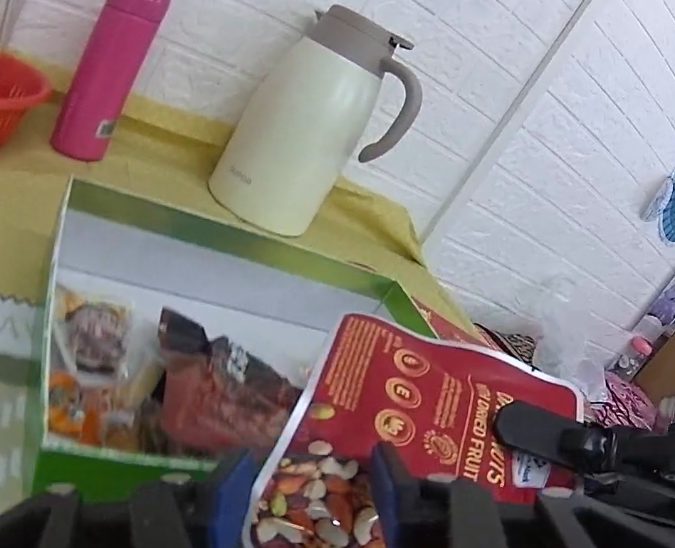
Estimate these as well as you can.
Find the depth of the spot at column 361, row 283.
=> 44.1cm.
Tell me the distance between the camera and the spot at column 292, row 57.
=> 53.9cm.
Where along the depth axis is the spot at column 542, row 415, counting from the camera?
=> 18.2cm.
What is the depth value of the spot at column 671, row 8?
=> 74.6cm.
